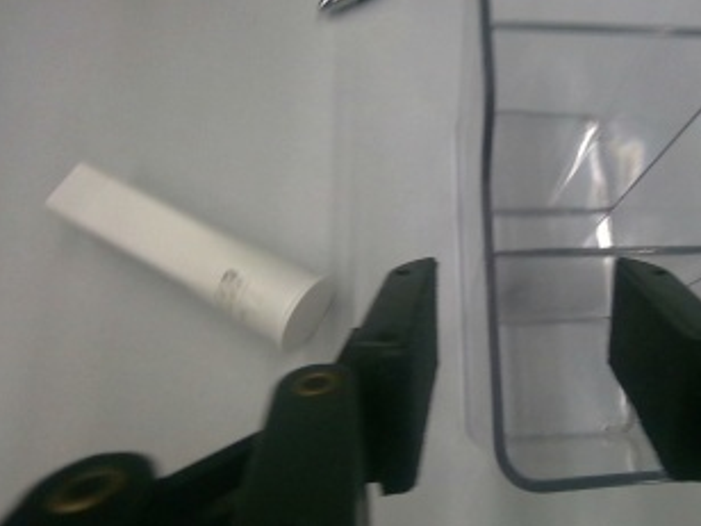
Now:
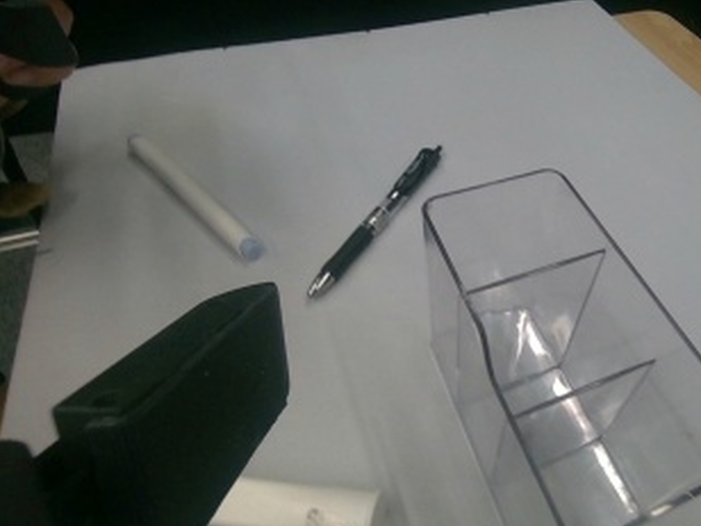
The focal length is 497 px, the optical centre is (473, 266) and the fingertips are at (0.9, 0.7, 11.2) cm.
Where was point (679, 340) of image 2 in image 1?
out of view
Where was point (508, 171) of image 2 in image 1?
out of view
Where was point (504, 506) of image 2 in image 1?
[469, 349]
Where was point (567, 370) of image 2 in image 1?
[617, 219]
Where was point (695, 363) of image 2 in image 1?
out of view
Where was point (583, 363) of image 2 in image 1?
[642, 217]
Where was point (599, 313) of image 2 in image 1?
out of view
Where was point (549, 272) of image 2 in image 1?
[654, 43]
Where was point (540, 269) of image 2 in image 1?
[638, 30]
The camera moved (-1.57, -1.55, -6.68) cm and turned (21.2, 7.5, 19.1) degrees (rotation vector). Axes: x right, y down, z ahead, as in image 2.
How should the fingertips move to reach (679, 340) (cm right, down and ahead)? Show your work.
Match in image 1: out of view, so can't triangulate
Depth by eye ≈ 16.1 cm
Right of the camera = (x − centre x) × depth / focal length = (679 − 473) × 16.1 / 497 = 6.7 cm
Down from the camera = (y − centre y) × depth / focal length = (340 − 266) × 16.1 / 497 = 2.4 cm
Offset = (right, down, depth) − fingertips = (6.7, 2.4, 16.1) − (0.9, 0.7, 11.2) = (5.8, 1.7, 4.9) cm
Would closing now pinch that exact spot? no
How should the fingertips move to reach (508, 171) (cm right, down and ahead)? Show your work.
Match in image 1: out of view, so can't triangulate
Depth by eye ≈ 35.8 cm
Right of the camera = (x − centre x) × depth / focal length = (508 − 473) × 35.8 / 497 = 2.5 cm
Down from the camera = (y − centre y) × depth / focal length = (171 − 266) × 35.8 / 497 = -6.8 cm
Offset = (right, down, depth) − fingertips = (2.5, -6.8, 35.8) − (0.9, 0.7, 11.2) = (1.6, -7.5, 24.6) cm
Would closing now pinch that exact spot? no
